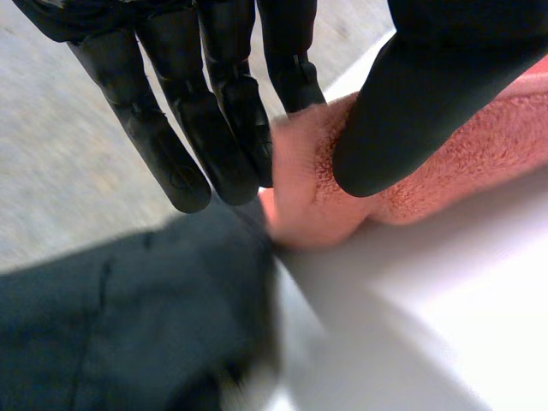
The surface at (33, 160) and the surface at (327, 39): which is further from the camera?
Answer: surface at (327, 39)
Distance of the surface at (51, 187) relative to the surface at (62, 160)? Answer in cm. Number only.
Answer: 4.5
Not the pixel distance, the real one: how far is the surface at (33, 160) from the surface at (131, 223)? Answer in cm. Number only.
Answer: 17.3
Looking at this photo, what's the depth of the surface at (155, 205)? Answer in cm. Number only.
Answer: 59.5
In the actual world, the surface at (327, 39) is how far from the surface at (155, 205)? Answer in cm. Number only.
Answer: 45.6
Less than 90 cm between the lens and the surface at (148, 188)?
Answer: yep
